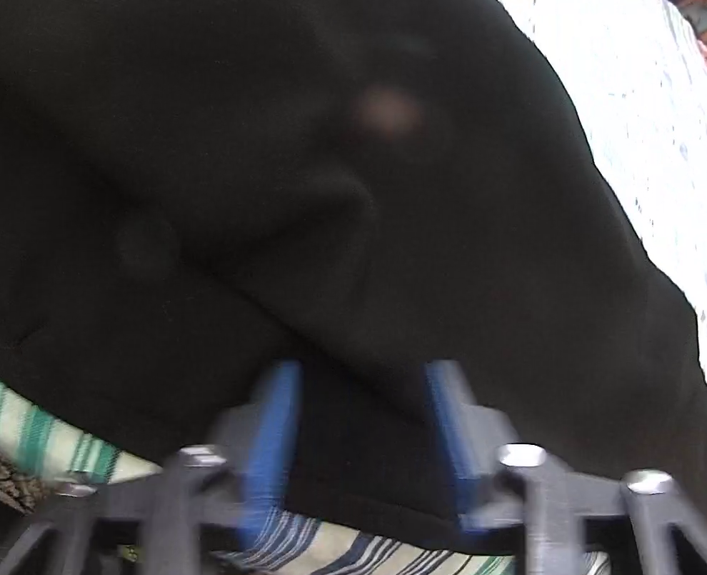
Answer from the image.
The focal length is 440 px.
Does the surface at (x=261, y=491) appear deeper in the image than the surface at (x=441, y=247)?
No.

Determine whether the surface at (x=580, y=385) is positioned farther from the camera than the surface at (x=81, y=323).
Yes.

Of the surface at (x=153, y=87) and the surface at (x=179, y=344), which has the smaller depth?
The surface at (x=153, y=87).

